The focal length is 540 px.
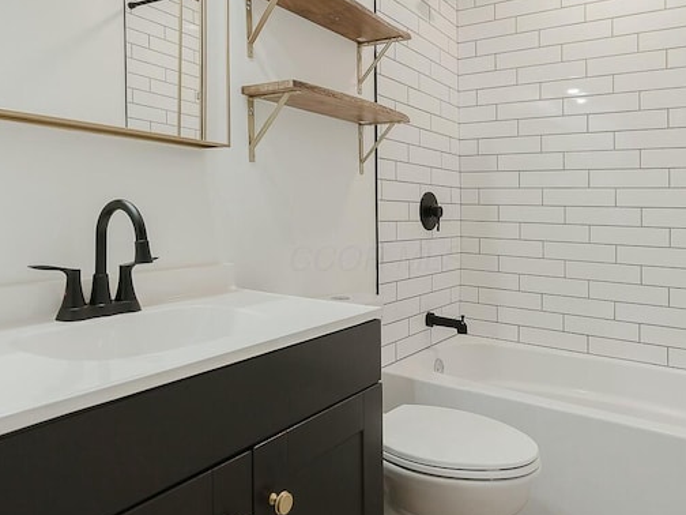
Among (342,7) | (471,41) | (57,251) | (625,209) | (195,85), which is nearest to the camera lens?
(57,251)

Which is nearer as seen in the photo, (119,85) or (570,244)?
(119,85)

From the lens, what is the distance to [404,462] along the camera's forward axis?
5.01 ft

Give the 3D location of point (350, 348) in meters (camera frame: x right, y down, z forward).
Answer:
(0.02, 0.19, 1.14)

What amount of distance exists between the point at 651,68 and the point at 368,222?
4.65 ft

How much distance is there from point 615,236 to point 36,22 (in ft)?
7.48

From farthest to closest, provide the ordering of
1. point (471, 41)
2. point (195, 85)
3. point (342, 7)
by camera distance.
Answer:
point (471, 41)
point (342, 7)
point (195, 85)

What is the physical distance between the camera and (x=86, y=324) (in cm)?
111

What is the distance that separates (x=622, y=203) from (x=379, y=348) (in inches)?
66.8

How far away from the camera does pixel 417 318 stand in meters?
2.49

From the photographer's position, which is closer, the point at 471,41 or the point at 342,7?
the point at 342,7

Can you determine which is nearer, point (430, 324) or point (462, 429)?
point (462, 429)

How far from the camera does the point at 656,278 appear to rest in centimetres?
231

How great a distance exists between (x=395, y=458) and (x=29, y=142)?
3.93 ft

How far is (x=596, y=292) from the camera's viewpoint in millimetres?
2472

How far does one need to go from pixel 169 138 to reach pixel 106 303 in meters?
0.44

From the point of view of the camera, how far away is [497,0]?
8.85 ft

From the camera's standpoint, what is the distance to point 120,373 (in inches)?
29.5

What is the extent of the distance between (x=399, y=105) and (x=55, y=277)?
159 centimetres

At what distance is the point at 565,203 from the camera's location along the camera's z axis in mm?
2530

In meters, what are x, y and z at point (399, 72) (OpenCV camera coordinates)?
(0.25, -0.80, 2.34)

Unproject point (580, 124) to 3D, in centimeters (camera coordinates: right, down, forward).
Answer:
(111, -62, 247)

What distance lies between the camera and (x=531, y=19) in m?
2.60
